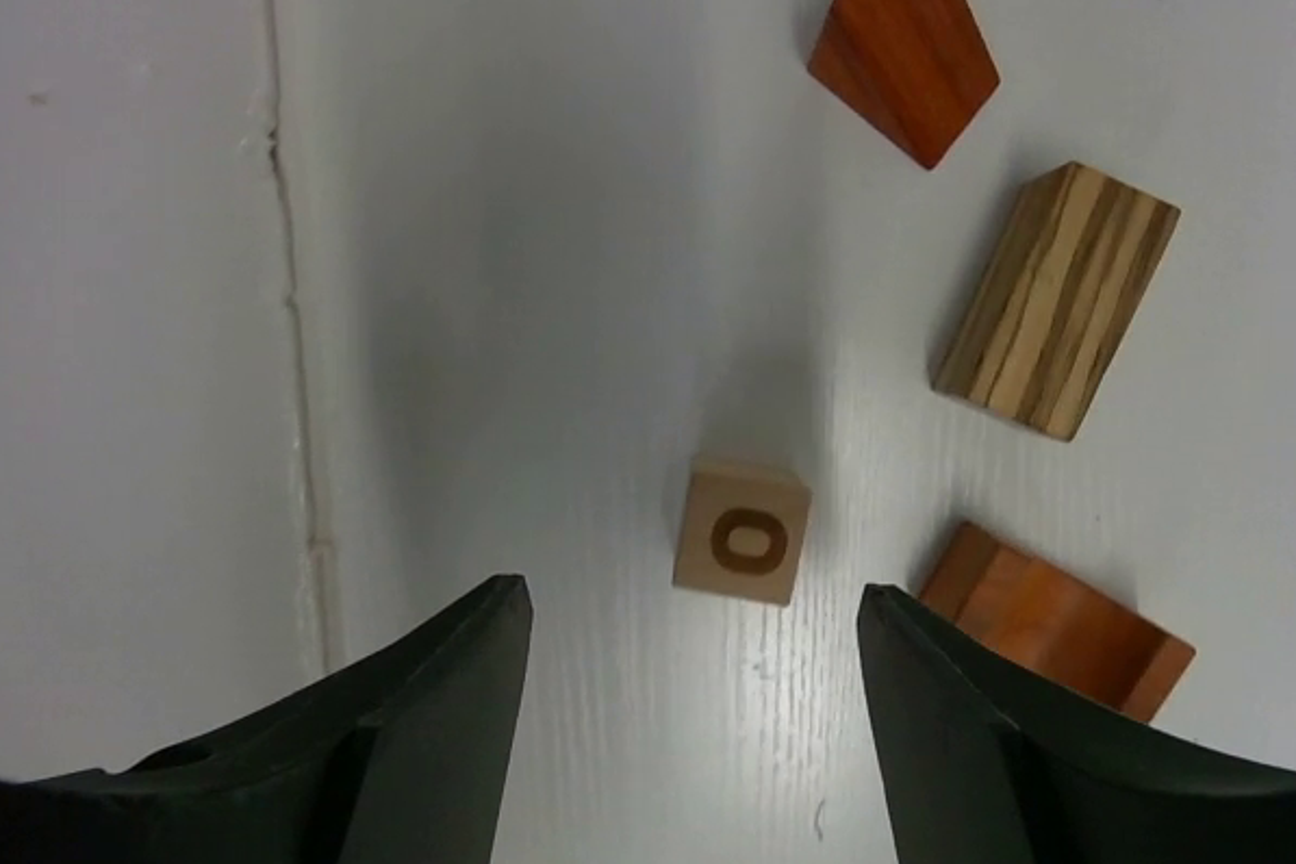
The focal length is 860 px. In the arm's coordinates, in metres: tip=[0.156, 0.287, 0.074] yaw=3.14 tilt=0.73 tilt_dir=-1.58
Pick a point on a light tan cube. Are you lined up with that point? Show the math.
Light tan cube: pixel (745, 511)
Spot straight below the gripper: (686, 545)
Error right in the picture ≈ 0.014 m
Error up in the picture ≈ 0.008 m
Picture right, in the arm's axes = (cos(yaw), sin(yaw)) = (cos(3.14), sin(3.14)) = (-1.000, 0.002)
Picture up, in the arm's axes = (-sin(yaw), cos(yaw)) = (-0.002, -1.000)
Move = error right × picture right + error up × picture up = 0.014 × (-1.000, 0.002) + 0.008 × (-0.002, -1.000) = (-0.014, -0.008) m
Goal = tip + move = (0.156, 0.287) + (-0.014, -0.008) = (0.142, 0.279) m
Length of the move = √((-0.014)² + (-0.008)²) = 0.016 m
Lined up (within 0.02 m)? 0.016 < 0.02, so yes
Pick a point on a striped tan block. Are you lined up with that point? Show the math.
Striped tan block: pixel (1073, 261)
Spot straight below the gripper: (686, 545)
Error right in the picture ≈ 0.091 m
Error up in the picture ≈ 0.067 m
Picture right, in the arm's axes = (cos(yaw), sin(yaw)) = (cos(3.14), sin(3.14)) = (-1.000, 0.002)
Picture up, in the arm's axes = (-sin(yaw), cos(yaw)) = (-0.002, -1.000)
Move = error right × picture right + error up × picture up = 0.091 × (-1.000, 0.002) + 0.067 × (-0.002, -1.000) = (-0.091, -0.067) m
Goal = tip + move = (0.156, 0.287) + (-0.091, -0.067) = (0.065, 0.220) m
Length of the move = √((-0.091)² + (-0.067)²) = 0.113 m
Lined up (within 0.02 m)? 0.113 ≥ 0.02, so no
